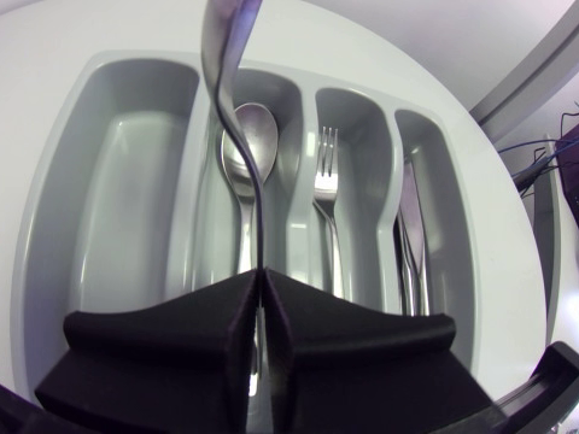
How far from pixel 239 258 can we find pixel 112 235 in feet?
0.28

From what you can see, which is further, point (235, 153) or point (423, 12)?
point (423, 12)

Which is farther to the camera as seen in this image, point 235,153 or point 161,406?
point 235,153

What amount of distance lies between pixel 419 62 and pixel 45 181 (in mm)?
674

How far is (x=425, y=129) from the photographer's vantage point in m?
0.21

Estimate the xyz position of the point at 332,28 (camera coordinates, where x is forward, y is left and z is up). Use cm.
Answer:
(31.6, -6.7, 26.3)

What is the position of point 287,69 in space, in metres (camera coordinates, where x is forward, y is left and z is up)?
(0.166, 0.000, 0.099)

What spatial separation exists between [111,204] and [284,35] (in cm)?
26.6

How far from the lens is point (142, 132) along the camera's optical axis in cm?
17.8

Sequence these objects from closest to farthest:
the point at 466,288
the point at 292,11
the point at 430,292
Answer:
the point at 466,288
the point at 430,292
the point at 292,11

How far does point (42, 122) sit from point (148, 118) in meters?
0.11

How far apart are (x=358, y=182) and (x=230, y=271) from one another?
11.3cm

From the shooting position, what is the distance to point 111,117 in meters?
0.16

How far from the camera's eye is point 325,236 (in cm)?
19.3

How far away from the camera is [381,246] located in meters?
0.18

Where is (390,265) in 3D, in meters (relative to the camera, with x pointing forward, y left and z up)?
(0.176, -0.069, -0.033)

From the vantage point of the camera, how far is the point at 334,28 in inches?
12.53

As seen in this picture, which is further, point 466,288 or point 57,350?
point 466,288

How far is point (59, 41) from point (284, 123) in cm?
29.5

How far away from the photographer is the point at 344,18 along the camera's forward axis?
0.34m

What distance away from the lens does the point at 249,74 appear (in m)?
0.16

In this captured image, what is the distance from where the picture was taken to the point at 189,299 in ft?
0.21

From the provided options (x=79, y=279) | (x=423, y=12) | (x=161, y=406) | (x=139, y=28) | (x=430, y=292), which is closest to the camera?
(x=161, y=406)
